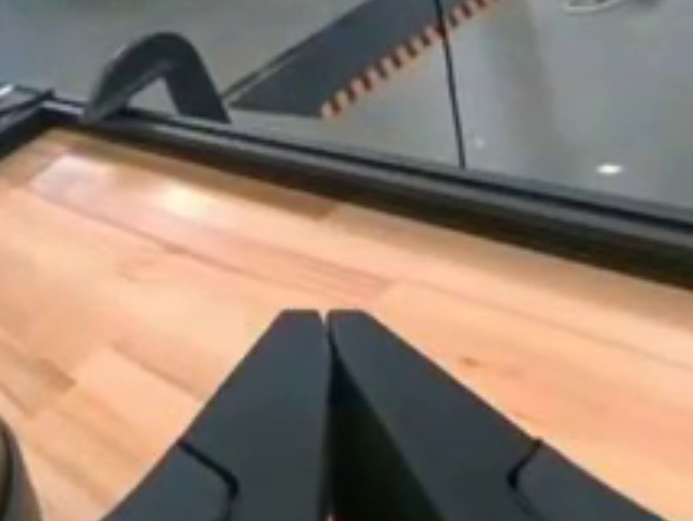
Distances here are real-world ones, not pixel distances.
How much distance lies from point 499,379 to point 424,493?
31.1cm

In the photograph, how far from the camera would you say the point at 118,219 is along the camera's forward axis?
1.993 ft

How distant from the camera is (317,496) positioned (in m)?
0.069

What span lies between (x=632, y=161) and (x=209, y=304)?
5.759 ft

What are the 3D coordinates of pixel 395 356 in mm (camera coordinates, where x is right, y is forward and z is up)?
(4, 94, -8)

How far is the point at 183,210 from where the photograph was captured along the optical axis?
23.26 inches

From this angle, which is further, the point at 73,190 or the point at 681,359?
the point at 73,190

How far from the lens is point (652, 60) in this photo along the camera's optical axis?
2434 mm

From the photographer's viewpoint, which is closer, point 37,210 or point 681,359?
point 681,359

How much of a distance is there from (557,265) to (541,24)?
8.170ft

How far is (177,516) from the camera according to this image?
65 millimetres

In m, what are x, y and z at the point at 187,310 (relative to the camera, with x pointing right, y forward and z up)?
(-0.076, 0.493, -0.023)

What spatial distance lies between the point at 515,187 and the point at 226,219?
0.167 meters

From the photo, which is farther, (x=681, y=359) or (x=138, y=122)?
(x=138, y=122)

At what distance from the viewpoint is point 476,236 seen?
1.523 ft

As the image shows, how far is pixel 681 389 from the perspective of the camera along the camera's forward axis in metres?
0.347

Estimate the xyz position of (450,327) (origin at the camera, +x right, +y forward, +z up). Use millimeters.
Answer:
(39, 413, -25)

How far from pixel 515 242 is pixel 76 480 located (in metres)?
0.202

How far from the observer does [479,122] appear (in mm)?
2445

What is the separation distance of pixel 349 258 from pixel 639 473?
19.2 centimetres

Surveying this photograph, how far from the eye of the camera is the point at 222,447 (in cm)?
7.4
